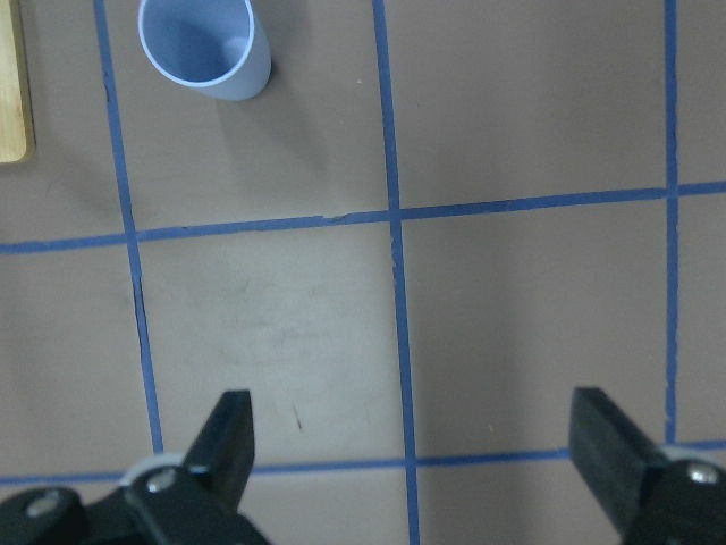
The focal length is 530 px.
**Guess how far pixel (430, 124) is from the lens. Round it.**
approx. 46 centimeters

**Guess how far pixel (87, 70) is from the lens. Round it.**
approx. 47 centimeters

**what's the real distance pixel (689, 122) to pixel (538, 184)
Round it.**
approx. 14 centimeters

